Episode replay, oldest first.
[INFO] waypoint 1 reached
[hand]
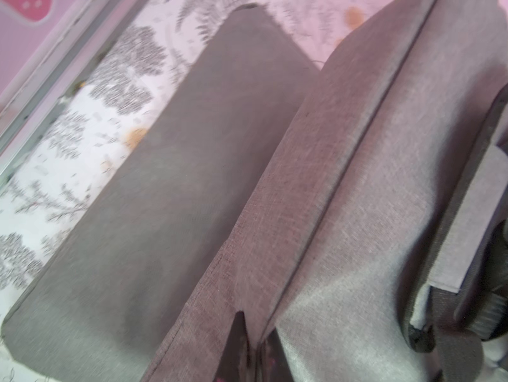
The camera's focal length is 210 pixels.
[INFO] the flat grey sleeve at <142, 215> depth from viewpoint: 20.7 centimetres.
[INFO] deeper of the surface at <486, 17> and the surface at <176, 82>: The surface at <176, 82>.
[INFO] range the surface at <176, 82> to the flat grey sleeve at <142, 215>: 13.9 centimetres.
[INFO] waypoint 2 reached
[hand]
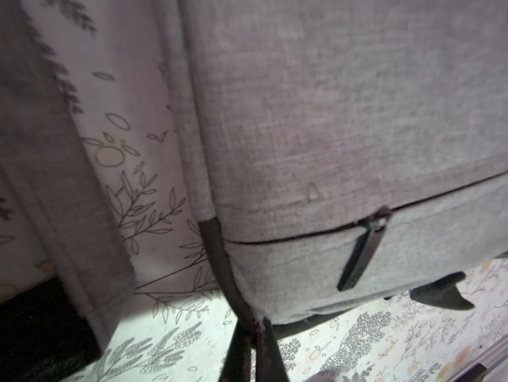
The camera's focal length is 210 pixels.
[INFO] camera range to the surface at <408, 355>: 21.8 centimetres.
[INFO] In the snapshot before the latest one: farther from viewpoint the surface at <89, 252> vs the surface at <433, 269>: The surface at <89, 252>.
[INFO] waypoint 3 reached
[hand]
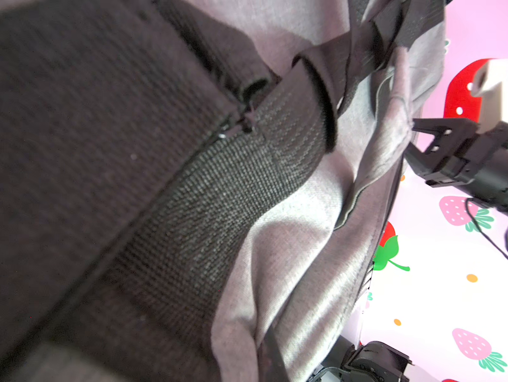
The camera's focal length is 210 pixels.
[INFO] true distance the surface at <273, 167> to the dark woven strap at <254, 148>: 0.9 centimetres.
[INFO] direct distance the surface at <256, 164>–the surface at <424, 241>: 65.9 centimetres.
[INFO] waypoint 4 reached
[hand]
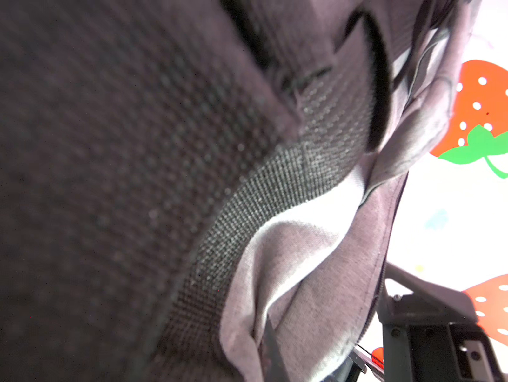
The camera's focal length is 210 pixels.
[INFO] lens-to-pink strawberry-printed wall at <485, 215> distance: 43.6 centimetres.
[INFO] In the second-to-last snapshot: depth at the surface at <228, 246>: 6.6 centimetres.
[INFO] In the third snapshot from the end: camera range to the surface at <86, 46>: 5.9 centimetres.
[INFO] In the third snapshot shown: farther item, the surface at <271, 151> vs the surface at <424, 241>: The surface at <424, 241>.
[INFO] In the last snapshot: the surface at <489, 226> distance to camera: 43.5 centimetres.
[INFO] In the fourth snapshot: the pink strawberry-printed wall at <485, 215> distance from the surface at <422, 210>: 10.7 centimetres.
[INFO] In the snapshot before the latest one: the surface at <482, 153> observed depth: 21.0 centimetres.
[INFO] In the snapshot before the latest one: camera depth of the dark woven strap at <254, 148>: 6.3 centimetres.
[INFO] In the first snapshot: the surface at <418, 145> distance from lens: 9.1 centimetres.
